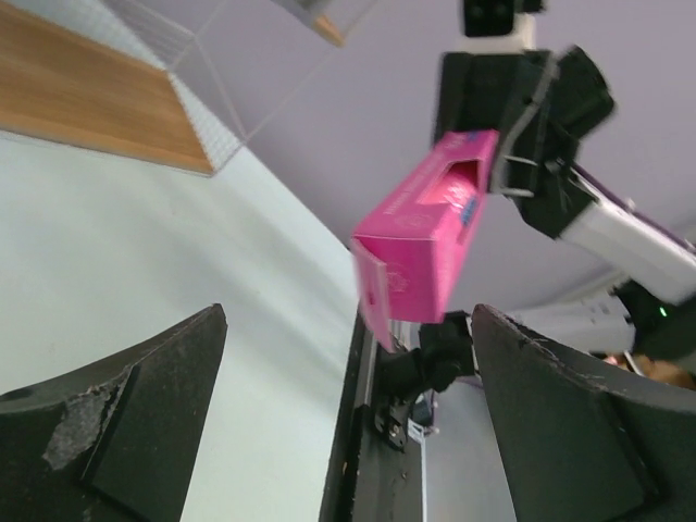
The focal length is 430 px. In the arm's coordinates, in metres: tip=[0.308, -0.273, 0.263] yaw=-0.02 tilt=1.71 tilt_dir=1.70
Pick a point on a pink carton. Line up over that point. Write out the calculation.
Pink carton: at (411, 244)
Spot straight below the gripper: (50, 518)
Offset right in the image ≈ 0.001 m
Offset up in the image ≈ 0.013 m
Image right, in the arm's axes = (cos(yaw), sin(yaw)) = (cos(-0.02), sin(-0.02)) = (1.000, -0.020)
Image up, in the arm's axes = (-sin(yaw), cos(yaw)) = (0.020, 1.000)
Move = offset right × image right + offset up × image up = 0.001 × (1.000, -0.020) + 0.013 × (0.020, 1.000) = (0.001, 0.013) m
Goal = tip + move = (0.308, -0.273) + (0.001, 0.013) = (0.309, -0.260) m
Length of the move = √(0.001² + 0.013²) = 0.013 m
Lined up before the move (within 0.02 m)? 0.013 < 0.02, so yes
